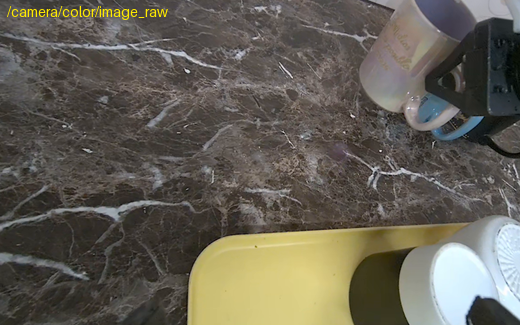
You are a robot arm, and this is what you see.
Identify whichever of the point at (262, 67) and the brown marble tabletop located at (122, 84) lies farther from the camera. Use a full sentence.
Between the point at (262, 67) and the brown marble tabletop located at (122, 84), the greater distance from the camera belongs to the point at (262, 67).
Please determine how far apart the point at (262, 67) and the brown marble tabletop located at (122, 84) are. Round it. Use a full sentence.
The distance of the point at (262, 67) from the brown marble tabletop located at (122, 84) is about 0.15 meters.
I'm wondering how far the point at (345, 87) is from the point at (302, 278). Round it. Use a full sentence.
The estimated distance from the point at (345, 87) to the point at (302, 278) is 0.24 meters.
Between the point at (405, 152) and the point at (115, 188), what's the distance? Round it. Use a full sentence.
A straight line from the point at (405, 152) to the point at (115, 188) would be 0.33 meters long.
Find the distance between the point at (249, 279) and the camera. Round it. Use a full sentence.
Seen from the camera, the point at (249, 279) lies at a depth of 0.28 meters.
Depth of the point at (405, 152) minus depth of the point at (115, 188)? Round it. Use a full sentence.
Along the depth axis, the point at (405, 152) lies beyond the point at (115, 188) by 0.10 meters.
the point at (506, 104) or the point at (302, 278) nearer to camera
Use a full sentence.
Depth-wise, of the point at (506, 104) and the point at (302, 278), the nearer is the point at (506, 104).
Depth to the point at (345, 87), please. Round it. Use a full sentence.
From where the picture was taken, the point at (345, 87) is about 0.41 meters away.
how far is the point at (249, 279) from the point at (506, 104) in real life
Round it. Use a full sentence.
Going straight from the point at (506, 104) to the point at (249, 279) covers 0.25 meters.
